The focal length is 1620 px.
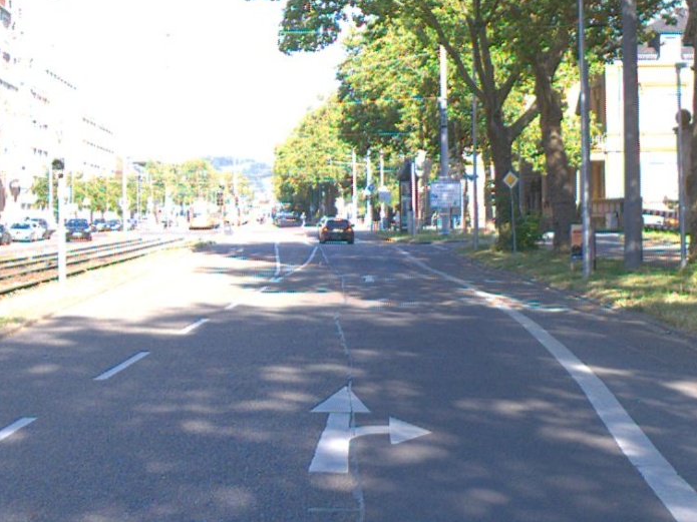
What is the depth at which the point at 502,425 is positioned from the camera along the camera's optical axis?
1276 cm

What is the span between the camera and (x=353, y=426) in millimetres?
12771

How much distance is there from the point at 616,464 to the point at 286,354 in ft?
28.5

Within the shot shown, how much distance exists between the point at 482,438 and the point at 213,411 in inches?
105

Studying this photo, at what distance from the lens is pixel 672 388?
15912 mm

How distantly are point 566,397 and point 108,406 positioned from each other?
13.6 ft

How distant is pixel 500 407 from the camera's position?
1396cm

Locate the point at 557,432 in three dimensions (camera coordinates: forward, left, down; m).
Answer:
(12.45, -1.61, 1.25)

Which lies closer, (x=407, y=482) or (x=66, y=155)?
(x=407, y=482)

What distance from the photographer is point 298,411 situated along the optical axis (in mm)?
13721

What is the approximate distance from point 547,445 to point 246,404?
3.30 metres

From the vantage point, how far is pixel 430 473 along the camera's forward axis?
10370 mm

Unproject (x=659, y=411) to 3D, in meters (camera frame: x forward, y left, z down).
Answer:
(13.98, -2.69, 1.24)

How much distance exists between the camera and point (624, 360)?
19147 millimetres

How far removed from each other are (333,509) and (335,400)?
18.2ft

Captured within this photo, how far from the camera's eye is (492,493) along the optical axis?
379 inches

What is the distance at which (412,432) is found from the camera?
490 inches

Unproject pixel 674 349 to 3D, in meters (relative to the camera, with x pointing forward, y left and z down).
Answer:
(20.71, -4.17, 1.08)

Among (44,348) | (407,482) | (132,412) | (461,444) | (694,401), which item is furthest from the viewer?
(44,348)

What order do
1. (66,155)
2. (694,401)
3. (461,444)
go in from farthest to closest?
(66,155), (694,401), (461,444)

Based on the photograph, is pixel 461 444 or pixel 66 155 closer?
pixel 461 444

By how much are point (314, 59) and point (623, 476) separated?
134 feet

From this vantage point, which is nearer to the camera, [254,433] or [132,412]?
[254,433]
